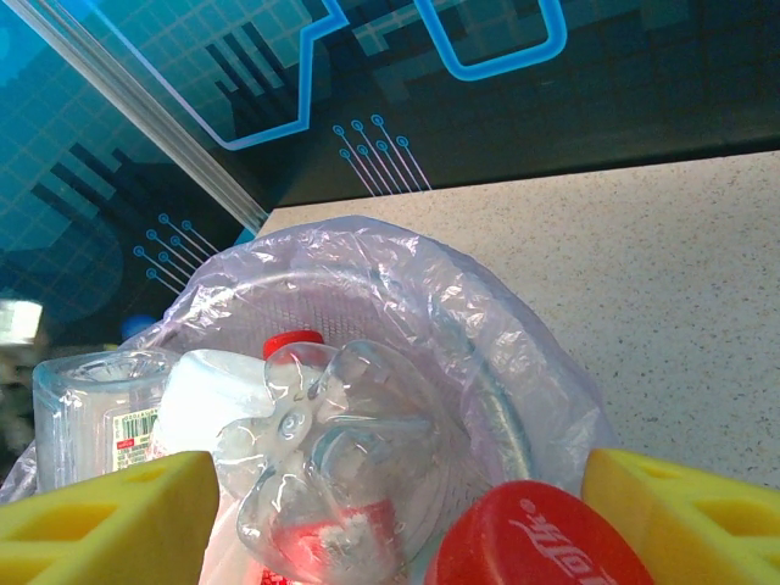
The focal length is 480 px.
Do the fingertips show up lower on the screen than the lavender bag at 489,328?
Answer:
Yes.
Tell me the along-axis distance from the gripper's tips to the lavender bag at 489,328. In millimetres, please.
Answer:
43 mm.
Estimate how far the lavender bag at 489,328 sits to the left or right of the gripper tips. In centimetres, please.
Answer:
2.5 cm to the right.
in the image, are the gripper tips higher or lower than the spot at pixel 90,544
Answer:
Higher.
